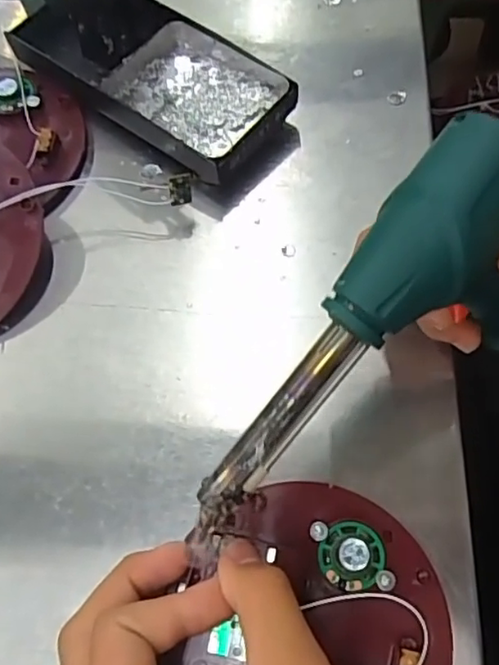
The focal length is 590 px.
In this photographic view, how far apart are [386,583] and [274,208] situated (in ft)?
0.668

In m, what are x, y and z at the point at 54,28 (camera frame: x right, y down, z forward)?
(-0.118, -0.185, 0.375)

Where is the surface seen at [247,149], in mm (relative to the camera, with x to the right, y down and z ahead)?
(0, -102, 336)

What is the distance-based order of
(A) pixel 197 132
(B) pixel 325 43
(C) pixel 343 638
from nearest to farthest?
(C) pixel 343 638 → (A) pixel 197 132 → (B) pixel 325 43

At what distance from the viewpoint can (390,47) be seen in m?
0.385

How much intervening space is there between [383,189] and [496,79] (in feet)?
1.889

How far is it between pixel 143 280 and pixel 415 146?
17.8 cm

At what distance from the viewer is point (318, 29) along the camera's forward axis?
0.399m

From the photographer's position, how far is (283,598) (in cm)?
20.6

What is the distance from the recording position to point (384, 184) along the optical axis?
13.47 inches

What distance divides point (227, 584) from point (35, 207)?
0.703ft

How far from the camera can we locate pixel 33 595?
0.258 metres

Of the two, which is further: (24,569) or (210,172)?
(210,172)

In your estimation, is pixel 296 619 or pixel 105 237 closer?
pixel 296 619

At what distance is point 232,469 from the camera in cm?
21.6

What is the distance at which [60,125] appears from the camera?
36.6 cm

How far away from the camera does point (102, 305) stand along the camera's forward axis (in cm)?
31.7

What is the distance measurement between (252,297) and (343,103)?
0.146 meters

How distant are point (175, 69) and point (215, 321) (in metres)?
0.166

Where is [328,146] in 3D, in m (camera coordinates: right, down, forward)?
(0.048, -0.110, 0.355)

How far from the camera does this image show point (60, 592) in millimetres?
259

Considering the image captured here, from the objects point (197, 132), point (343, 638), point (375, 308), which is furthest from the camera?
point (197, 132)

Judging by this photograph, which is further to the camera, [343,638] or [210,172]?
[210,172]
